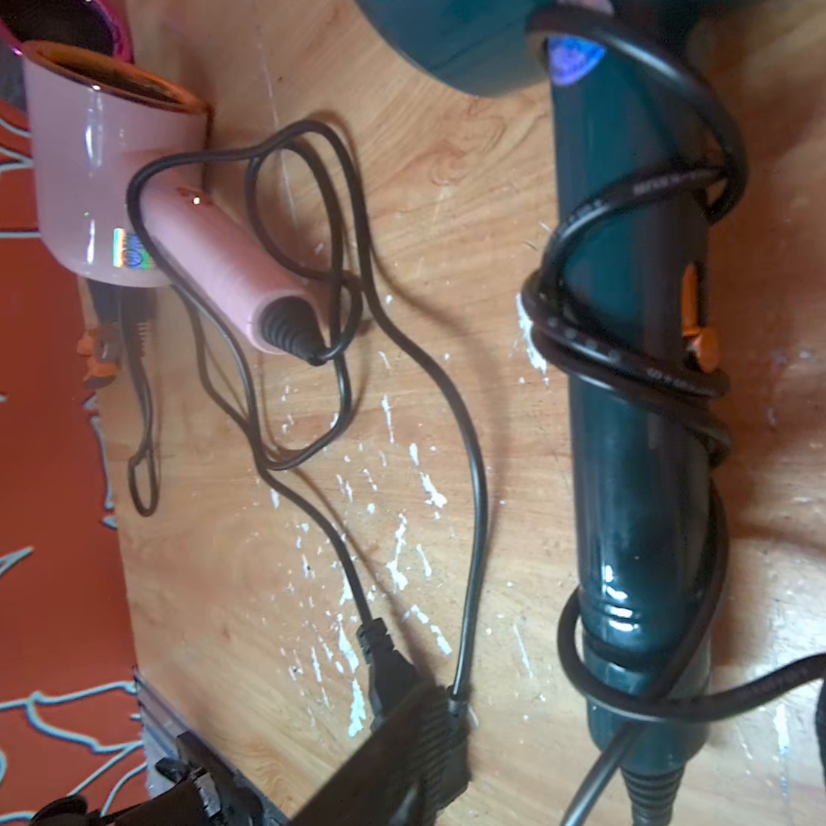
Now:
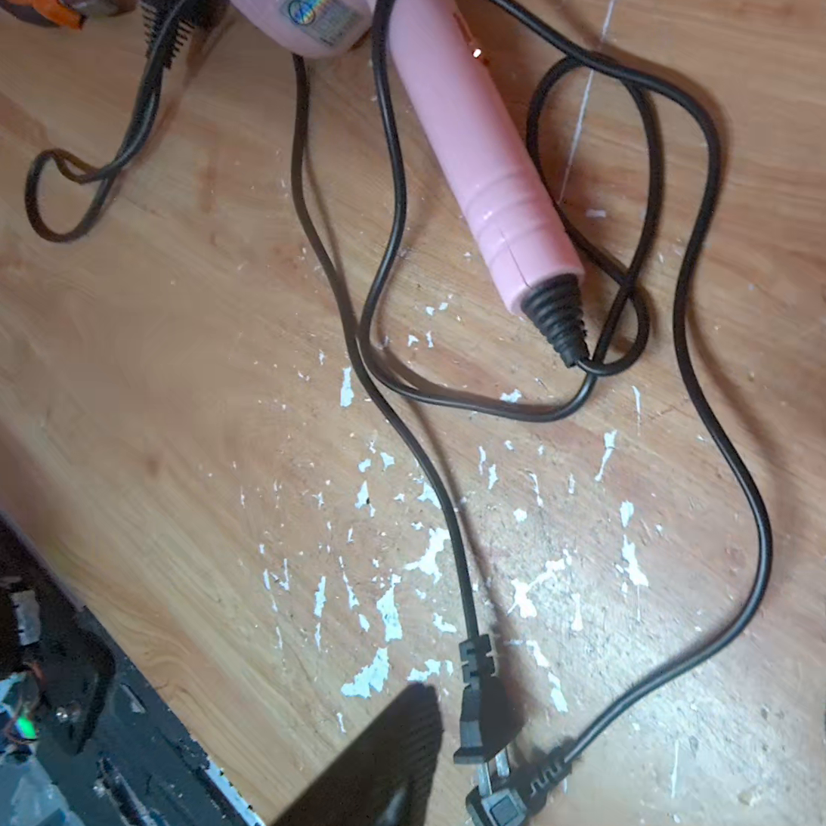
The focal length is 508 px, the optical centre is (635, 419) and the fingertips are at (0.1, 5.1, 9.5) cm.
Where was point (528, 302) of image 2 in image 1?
[264, 335]
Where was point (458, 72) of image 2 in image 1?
[183, 220]
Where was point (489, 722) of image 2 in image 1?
[385, 688]
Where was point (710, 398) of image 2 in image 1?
[403, 319]
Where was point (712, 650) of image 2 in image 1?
[490, 526]
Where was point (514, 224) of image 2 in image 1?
[233, 288]
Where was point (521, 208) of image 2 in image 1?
[231, 274]
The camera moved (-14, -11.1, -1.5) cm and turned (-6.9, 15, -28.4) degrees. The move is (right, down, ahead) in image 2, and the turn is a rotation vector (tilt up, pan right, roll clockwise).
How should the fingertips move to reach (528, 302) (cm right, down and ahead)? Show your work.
Same point in image 1: (264, 335)
Lens distortion: small
Corrected for the turn = (264, 335) rotated by (6.9, -15, 28.4) degrees = (121, -24)
Parallax in x = 121 − 528 = -407 px
Pixels from centre = 121 − 635 = -514 px
Depth = (focal length × move right − pixels from centre × move ahead) ÷ parallax = (508 × (-14) − (-514) × (-1.5)) ÷ (-407) = (-7112 − 771) ÷ (-407) = -7883 ÷ (-407) = 19.4 cm
Right of the camera ≈ -4.1 cm
Down from the camera ≈ -4.2 cm
From the fingertips = (right, down, depth) − fingertips = (-4.1, -4.2, 19.4) − (0.1, 5.1, 9.5) = (-4.2, -9.3, 9.9) cm
Between the fingers? no
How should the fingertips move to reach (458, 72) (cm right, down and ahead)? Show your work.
Same point in image 1: (183, 220)
Lens distortion: small
Corrected for the turn = (183, 220) rotated by (6.9, -15, 28.4) degrees = (62, -257)
Parallax in x = 62 − 458 = -396 px
Pixels from centre = 62 − 635 = -573 px
Depth = (focal length × move right − pixels from centre × move ahead) ÷ parallax = (508 × (-14) − (-573) × (-1.5)) ÷ (-396) = (-7112 − 859.5) ÷ (-396) = -7971.5 ÷ (-396) = 20.1 cm
Right of the camera ≈ -7.0 cm
Down from the camera ≈ -12.8 cm
From the fingertips = (right, down, depth) − fingertips = (-7.0, -12.8, 20.1) − (0.1, 5.1, 9.5) = (-7.1, -17.9, 10.6) cm
Between the fingers? no
